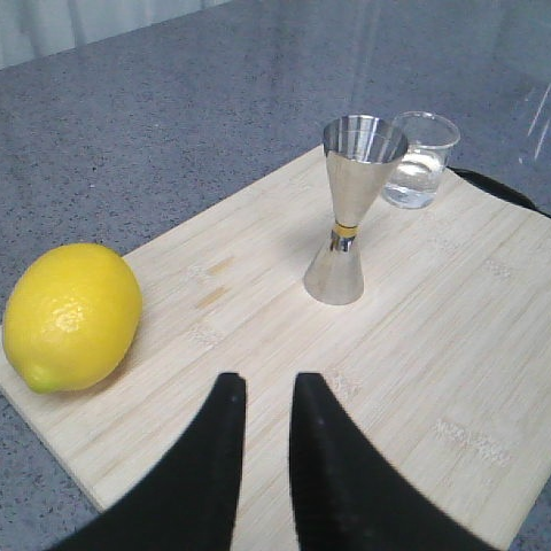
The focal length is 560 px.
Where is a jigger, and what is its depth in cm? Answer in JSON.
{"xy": [364, 146], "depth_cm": 31.8}
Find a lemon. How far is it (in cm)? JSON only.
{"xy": [72, 309], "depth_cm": 27.6}
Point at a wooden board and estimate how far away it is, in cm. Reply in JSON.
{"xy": [489, 327], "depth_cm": 36.6}
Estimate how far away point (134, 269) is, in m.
0.382
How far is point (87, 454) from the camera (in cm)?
28.4
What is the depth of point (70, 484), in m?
0.290
